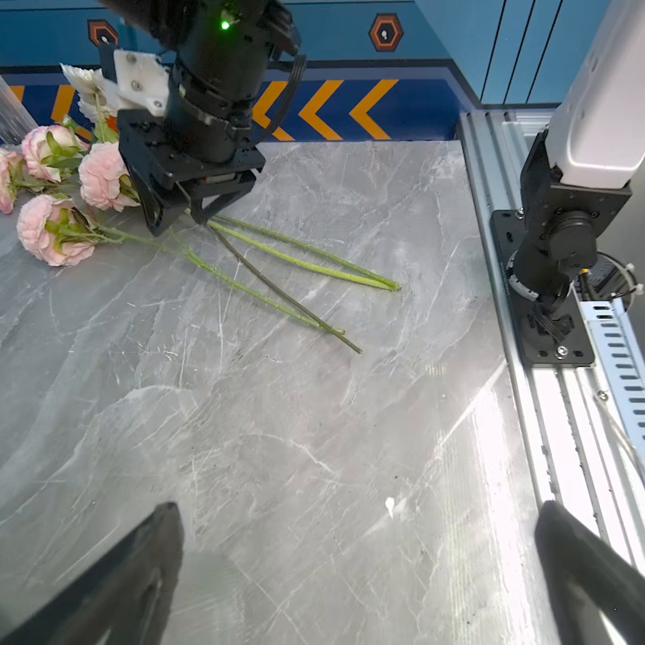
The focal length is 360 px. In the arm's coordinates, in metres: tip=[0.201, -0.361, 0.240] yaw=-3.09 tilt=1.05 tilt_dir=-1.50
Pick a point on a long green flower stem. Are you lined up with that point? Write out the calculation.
Long green flower stem: at (389, 285)
Where the gripper would land if lowered straight down: (369, 554)
Gap right in the picture ≈ 0.029 m
Gap up in the picture ≈ 0.240 m
Picture right, in the arm's axes = (cos(yaw), sin(yaw)) = (cos(-3.09), sin(-3.09)) = (-0.999, -0.052)
Picture up, in the arm's axes = (-sin(yaw), cos(yaw)) = (0.052, -0.999)
Move = gap right × picture right + gap up × picture up = 0.029 × (-0.999, -0.052) + 0.240 × (0.052, -0.999) = (-0.016, -0.241) m
Goal = tip + move = (0.201, -0.361) + (-0.016, -0.241) = (0.185, -0.602) m
Distance to move = √((-0.016)² + (-0.241)²) = 0.242 m
Lined up (within 0.02 m)? 0.242 ≥ 0.02, so no
